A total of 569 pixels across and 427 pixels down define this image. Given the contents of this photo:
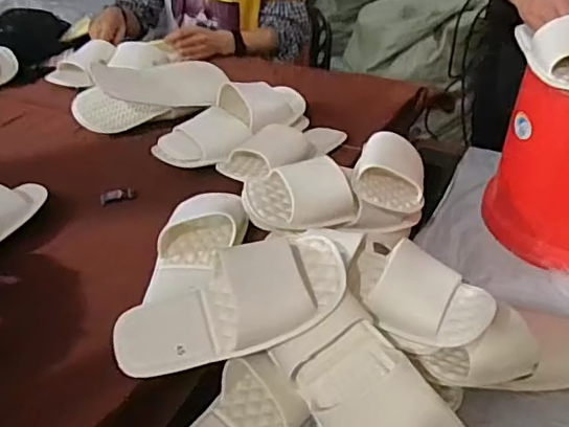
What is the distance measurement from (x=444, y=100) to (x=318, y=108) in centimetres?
23.5

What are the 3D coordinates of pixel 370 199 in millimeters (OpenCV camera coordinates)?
(107, -18, 735)

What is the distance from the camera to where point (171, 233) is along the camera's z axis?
697 mm

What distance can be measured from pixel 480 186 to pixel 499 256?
0.554 feet

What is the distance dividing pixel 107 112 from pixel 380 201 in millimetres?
488

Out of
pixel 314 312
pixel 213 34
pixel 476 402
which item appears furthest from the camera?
pixel 213 34

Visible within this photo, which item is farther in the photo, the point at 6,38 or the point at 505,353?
the point at 6,38

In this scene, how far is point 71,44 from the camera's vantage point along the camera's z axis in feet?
4.30

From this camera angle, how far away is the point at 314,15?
153.8 cm

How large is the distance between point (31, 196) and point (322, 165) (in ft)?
1.23

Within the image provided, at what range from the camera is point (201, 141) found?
860 mm

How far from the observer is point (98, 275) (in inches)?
27.19

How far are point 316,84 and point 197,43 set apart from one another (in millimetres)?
284

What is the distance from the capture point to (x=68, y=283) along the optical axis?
67.4 cm

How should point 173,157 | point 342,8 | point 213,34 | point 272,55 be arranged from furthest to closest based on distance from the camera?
point 342,8 → point 272,55 → point 213,34 → point 173,157

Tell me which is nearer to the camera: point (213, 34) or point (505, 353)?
point (505, 353)

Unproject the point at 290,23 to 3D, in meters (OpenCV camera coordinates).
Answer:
(0.013, -0.443, 1.379)

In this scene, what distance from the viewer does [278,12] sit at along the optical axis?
1.37 meters

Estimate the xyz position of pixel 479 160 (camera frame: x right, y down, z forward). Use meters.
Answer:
(0.337, -0.091, 1.021)

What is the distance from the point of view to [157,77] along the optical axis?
100.8 cm

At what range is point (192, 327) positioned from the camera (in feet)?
1.90

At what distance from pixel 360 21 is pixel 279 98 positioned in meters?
1.44

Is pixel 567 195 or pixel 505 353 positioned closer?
pixel 505 353
